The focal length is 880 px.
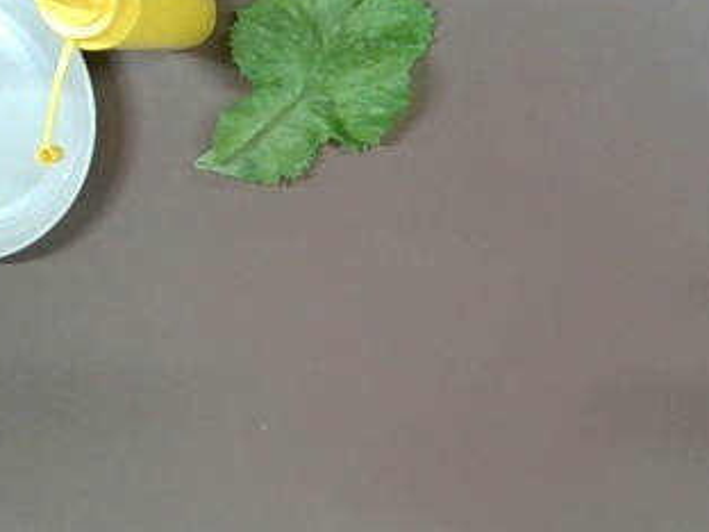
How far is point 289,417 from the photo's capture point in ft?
1.991

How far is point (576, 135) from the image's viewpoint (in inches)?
21.04

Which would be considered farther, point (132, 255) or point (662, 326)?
point (132, 255)

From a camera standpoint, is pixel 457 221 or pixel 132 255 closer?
pixel 457 221

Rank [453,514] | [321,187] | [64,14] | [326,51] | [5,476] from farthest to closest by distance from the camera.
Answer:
[5,476] > [453,514] > [321,187] > [326,51] > [64,14]

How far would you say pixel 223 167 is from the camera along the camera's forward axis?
1.852 ft

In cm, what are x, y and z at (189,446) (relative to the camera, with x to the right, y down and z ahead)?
(-11.2, 12.5, 62.4)

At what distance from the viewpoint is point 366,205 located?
0.565m

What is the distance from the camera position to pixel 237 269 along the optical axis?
58.8cm

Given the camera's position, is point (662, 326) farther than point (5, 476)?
No

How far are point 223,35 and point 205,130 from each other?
60 millimetres

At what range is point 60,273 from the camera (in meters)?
0.608

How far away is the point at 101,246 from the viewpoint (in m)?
0.600

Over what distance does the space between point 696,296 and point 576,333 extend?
8.1cm

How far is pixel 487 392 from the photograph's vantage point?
58.1 cm

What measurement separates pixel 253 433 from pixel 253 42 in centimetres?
26.0

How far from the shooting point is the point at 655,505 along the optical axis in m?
0.582

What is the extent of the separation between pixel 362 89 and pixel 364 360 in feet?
0.585

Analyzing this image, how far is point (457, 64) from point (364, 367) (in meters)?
0.206

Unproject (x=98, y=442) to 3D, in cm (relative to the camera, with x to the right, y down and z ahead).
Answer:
(-17.5, 12.2, 63.3)

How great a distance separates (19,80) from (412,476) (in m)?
0.361

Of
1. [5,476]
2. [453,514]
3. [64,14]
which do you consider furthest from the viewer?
[5,476]

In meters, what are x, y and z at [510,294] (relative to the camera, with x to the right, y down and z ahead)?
(0.101, 0.018, 0.564)
